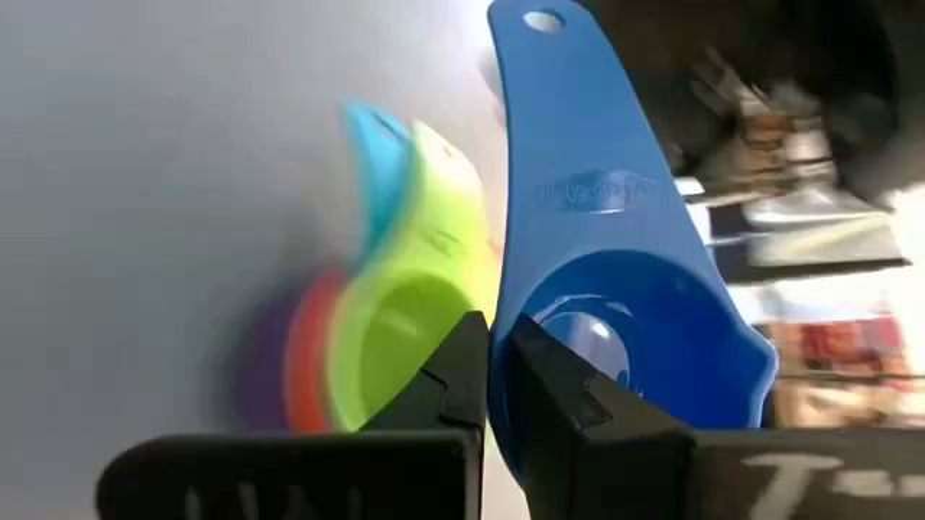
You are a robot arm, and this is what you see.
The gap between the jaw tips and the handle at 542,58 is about 8.1 cm.
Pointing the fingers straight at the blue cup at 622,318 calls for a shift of 3.1 cm to the right and 0.0 cm up.
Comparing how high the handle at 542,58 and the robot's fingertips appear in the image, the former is higher.
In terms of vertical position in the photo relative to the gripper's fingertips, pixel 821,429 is further down.
